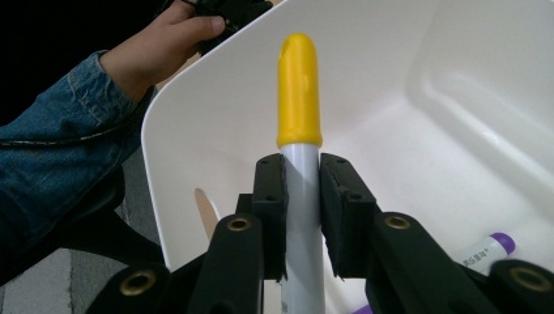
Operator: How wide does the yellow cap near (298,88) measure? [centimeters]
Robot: About 1.5 cm, judging by the image.
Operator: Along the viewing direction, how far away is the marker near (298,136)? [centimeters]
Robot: Roughly 9.7 cm.
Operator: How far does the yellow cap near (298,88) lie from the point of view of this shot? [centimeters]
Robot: It's 10.5 cm away.
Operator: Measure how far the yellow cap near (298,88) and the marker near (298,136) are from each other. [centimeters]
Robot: That's roughly 2.0 cm.
